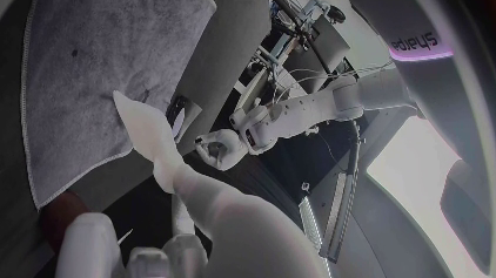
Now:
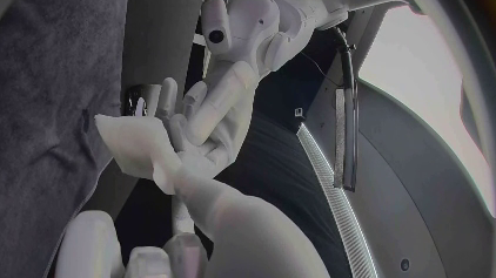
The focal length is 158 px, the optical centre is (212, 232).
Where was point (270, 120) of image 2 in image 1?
[278, 184]
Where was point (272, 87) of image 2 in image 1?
[287, 155]
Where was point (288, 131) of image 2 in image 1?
[292, 201]
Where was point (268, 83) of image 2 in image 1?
[285, 151]
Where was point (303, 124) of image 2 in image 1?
[306, 198]
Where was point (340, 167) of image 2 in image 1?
[328, 238]
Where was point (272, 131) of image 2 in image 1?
[277, 194]
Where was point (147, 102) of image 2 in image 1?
[186, 115]
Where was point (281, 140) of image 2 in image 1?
[284, 205]
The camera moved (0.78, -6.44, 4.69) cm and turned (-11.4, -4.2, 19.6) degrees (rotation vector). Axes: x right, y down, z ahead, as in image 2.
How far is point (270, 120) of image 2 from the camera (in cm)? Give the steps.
Same point in image 1: (278, 184)
Lens distortion: too large to triangulate
Depth by eye ≈ 206.7 cm
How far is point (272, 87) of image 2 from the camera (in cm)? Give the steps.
Same point in image 1: (287, 155)
Lens distortion: too large to triangulate
Depth by eye ≈ 185.7 cm
